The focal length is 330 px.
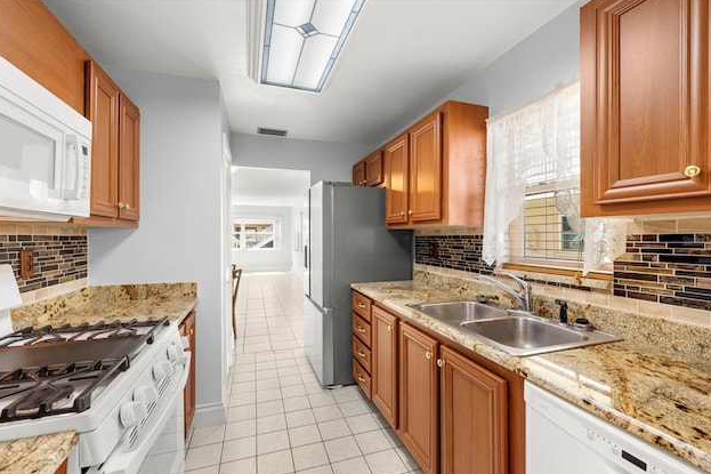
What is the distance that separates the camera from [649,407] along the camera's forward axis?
818mm

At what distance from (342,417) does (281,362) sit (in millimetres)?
1229

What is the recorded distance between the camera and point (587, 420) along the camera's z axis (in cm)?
87

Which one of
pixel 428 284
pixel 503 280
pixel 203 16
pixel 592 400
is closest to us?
pixel 592 400

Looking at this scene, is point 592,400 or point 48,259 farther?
point 48,259

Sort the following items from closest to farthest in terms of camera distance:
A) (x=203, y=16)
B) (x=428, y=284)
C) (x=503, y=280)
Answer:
1. (x=203, y=16)
2. (x=503, y=280)
3. (x=428, y=284)

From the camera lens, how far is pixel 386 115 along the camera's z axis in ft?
10.2

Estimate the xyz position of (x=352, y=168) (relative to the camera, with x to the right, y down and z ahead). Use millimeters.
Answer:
(-38, -816, 3901)

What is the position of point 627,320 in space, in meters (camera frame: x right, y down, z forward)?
(1.13, 0.35, 1.35)

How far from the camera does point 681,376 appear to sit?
3.26 ft

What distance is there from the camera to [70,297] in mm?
1971

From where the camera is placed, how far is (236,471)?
1.83 meters

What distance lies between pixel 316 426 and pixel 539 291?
170 centimetres

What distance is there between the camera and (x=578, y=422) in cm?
90

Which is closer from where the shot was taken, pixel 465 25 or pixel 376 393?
pixel 465 25

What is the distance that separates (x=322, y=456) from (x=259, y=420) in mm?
625

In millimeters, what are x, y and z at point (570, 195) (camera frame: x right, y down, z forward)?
(1042, -198, 1572)

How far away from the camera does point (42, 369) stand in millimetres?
1057

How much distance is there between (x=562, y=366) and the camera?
42.0 inches

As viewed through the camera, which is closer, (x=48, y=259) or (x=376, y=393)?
(x=48, y=259)

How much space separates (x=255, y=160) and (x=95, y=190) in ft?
6.80

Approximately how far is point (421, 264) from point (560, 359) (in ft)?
5.96

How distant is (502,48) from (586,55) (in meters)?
0.90
